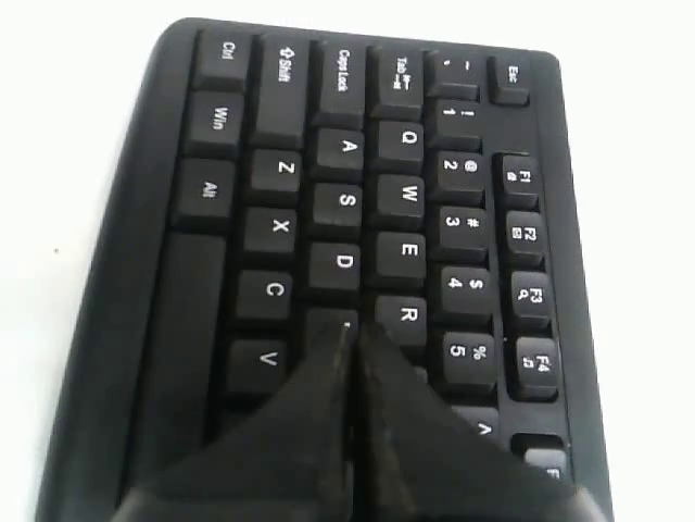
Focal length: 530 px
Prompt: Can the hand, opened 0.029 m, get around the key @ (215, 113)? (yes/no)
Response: Yes.

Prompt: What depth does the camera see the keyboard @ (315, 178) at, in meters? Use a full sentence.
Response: The camera is separated from the keyboard @ (315, 178) by 0.162 m.

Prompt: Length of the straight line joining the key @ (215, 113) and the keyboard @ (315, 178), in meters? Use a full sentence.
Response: In the real scene, the key @ (215, 113) and the keyboard @ (315, 178) are separated by 0.037 m, point to point.

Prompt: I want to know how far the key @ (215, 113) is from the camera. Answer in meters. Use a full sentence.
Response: The distance between the camera and the key @ (215, 113) comes out to 0.164 m.

